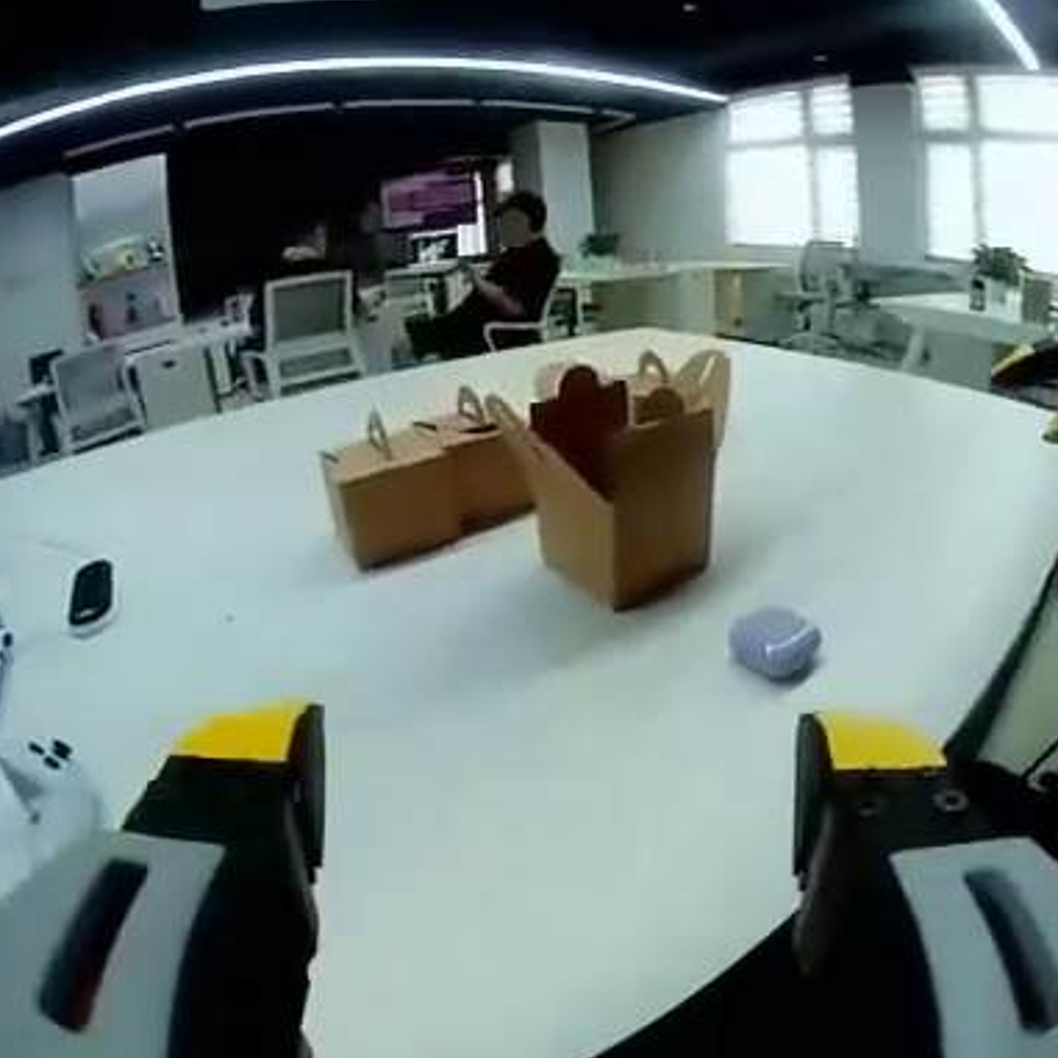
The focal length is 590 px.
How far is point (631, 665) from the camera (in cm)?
34.0
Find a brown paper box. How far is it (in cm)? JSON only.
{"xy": [623, 470], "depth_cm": 36.1}
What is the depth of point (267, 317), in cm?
239.2
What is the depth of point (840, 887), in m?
0.061
